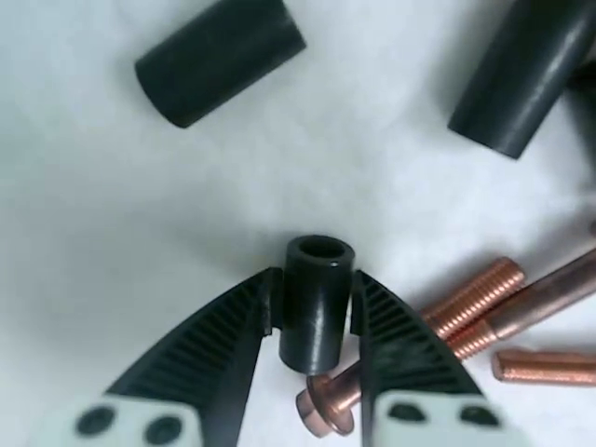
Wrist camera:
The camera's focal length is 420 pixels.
Input: Assess if the copper bolt located at (327, 407) is at a larger distance from the camera than the spot at pixel (118, 61).
Output: yep
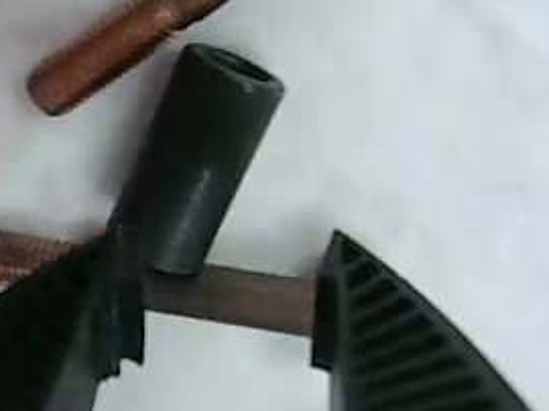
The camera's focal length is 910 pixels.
Input: Assess if the spot at pixel (320, 198) is at a larger distance from the camera than the spot at pixel (356, 353).
Output: yep
